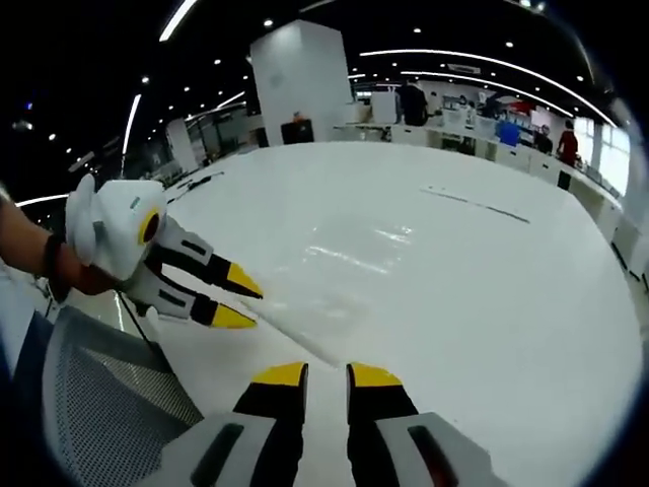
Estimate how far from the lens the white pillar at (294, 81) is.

about 195.6 cm

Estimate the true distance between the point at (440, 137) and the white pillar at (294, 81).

about 266.4 cm

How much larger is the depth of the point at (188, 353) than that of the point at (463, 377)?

about 6.1 cm

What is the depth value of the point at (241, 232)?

about 41.5 cm

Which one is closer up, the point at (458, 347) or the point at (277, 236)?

the point at (458, 347)

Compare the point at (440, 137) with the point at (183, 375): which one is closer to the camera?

the point at (183, 375)

